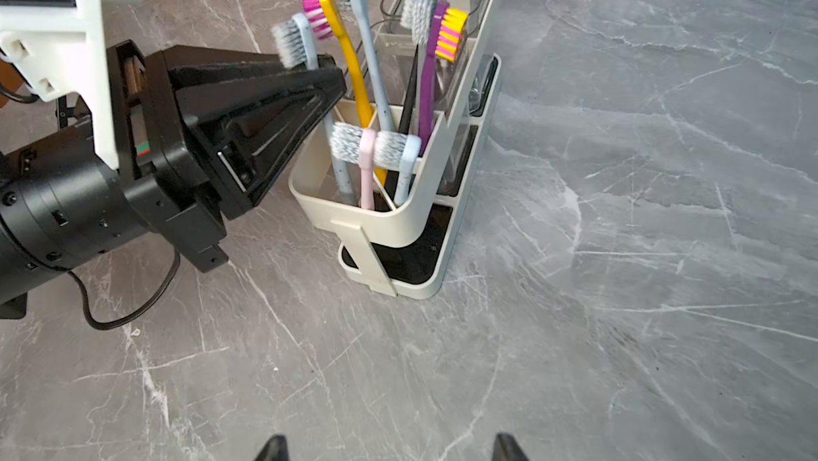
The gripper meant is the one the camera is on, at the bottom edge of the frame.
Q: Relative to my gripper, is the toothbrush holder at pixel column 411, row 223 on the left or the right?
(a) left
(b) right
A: b
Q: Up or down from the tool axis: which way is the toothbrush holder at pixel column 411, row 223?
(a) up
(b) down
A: b
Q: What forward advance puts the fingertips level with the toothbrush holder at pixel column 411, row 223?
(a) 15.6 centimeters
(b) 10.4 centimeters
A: a
